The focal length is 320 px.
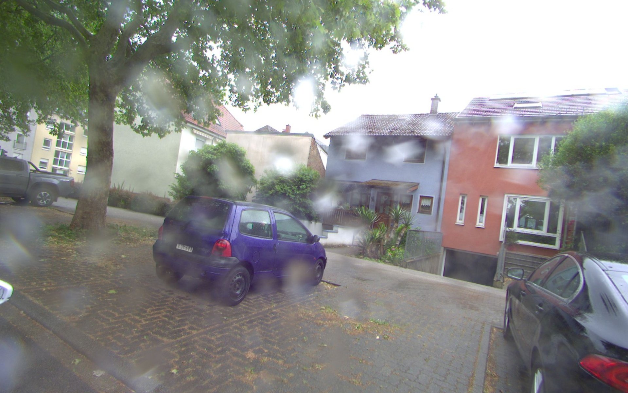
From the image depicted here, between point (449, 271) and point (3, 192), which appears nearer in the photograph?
point (3, 192)

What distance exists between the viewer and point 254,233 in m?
5.14

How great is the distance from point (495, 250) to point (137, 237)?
14.4 metres

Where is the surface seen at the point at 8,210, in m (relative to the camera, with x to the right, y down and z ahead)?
(-10.79, 0.19, 11.35)

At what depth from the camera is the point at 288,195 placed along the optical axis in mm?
17519

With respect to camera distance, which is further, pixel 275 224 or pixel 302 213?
pixel 302 213

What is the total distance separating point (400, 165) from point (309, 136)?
673 cm

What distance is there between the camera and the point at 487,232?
15.0 metres

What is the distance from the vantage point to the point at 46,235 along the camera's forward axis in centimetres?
702

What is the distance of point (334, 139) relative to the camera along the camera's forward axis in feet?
64.3

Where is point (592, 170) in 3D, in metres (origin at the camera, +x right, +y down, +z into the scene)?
(7.79, -0.94, 9.09)

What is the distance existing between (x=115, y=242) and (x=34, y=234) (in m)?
1.54

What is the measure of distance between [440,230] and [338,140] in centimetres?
773

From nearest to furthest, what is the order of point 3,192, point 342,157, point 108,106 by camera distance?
point 108,106 < point 3,192 < point 342,157

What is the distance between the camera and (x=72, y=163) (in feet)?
157

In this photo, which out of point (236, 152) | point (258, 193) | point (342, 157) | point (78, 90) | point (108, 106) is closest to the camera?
point (108, 106)

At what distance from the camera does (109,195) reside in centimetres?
822

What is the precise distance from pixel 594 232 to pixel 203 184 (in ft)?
61.4

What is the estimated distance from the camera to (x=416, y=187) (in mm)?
16542

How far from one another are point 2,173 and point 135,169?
53.1ft

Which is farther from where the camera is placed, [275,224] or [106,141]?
[106,141]

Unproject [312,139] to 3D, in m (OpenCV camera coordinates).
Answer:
(-0.17, -4.17, 21.29)

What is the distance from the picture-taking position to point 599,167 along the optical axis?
8596mm
